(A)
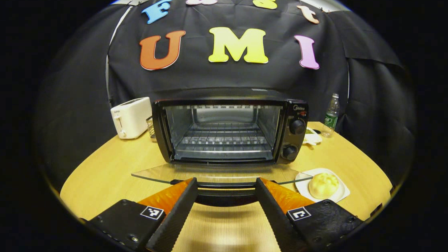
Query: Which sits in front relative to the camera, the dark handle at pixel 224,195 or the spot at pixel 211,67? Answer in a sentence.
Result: The dark handle at pixel 224,195 is closer to the camera.
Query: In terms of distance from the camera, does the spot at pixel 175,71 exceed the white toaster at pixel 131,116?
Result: Yes.
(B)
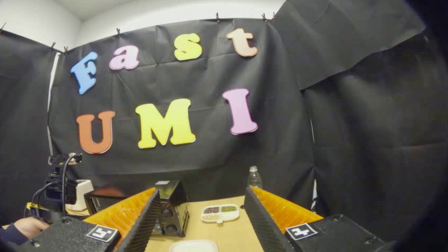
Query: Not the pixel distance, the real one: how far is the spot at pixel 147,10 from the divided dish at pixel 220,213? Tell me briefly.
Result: Looks like 213.2 cm.
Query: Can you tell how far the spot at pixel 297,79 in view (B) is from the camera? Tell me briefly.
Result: Looks like 108.3 cm.
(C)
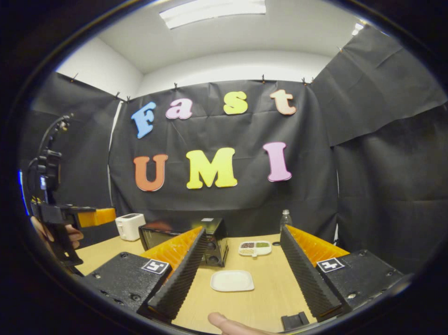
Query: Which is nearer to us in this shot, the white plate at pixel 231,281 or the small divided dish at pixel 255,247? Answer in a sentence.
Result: It's the white plate.
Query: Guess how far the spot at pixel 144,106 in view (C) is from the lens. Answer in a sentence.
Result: Its depth is about 118.8 cm.
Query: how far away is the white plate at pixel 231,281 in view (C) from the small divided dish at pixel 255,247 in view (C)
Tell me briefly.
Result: 27.1 cm
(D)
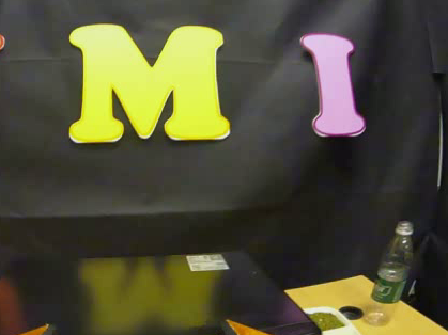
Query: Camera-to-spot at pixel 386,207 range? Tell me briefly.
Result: Around 86.9 cm.
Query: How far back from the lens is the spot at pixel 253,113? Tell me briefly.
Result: About 72.4 cm.
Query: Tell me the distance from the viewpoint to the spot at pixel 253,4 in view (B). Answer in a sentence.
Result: It's about 127.5 cm away.
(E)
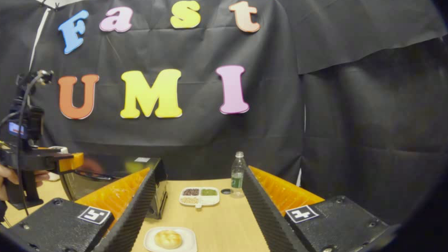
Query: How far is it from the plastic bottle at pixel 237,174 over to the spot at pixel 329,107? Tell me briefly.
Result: About 61.3 cm apart.
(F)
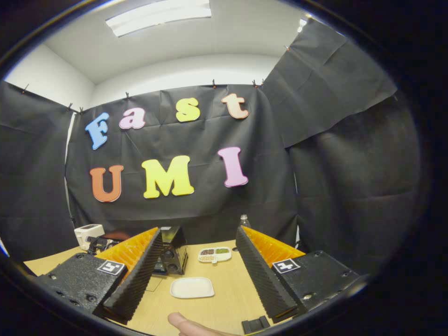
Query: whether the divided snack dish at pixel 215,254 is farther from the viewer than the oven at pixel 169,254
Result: Yes.
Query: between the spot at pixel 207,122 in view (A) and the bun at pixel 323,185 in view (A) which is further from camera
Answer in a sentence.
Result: It would be the spot at pixel 207,122 in view (A).
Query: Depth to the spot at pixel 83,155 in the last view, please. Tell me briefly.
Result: Somewhere near 85.9 cm.
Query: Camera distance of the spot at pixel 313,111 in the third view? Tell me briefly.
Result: 101.1 cm from the camera.
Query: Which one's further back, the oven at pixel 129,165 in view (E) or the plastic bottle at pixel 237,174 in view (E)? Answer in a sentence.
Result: The plastic bottle is the more distant one.
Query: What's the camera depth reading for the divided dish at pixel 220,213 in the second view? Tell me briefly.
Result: Roughly 61.6 cm from the viewpoint.
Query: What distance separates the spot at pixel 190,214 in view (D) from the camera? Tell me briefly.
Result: Approximately 68.7 cm.
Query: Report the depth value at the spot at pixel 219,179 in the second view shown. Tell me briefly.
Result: Depth: 94.6 cm.
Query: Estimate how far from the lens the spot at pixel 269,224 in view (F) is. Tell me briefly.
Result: 96.5 cm.
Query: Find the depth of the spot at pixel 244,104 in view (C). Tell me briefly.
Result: 112.7 cm from the camera.
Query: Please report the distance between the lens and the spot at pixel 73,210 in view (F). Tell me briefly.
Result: 73.1 cm from the camera.
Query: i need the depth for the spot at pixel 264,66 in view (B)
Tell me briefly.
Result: Looks like 108.4 cm.
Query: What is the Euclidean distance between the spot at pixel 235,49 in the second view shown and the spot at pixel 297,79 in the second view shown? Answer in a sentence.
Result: The distance is about 49.5 cm.
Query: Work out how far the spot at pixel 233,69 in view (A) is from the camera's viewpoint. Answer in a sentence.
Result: The camera is 61.4 cm from the spot at pixel 233,69 in view (A).
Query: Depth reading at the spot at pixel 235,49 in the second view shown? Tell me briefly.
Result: Maybe 111.4 cm.
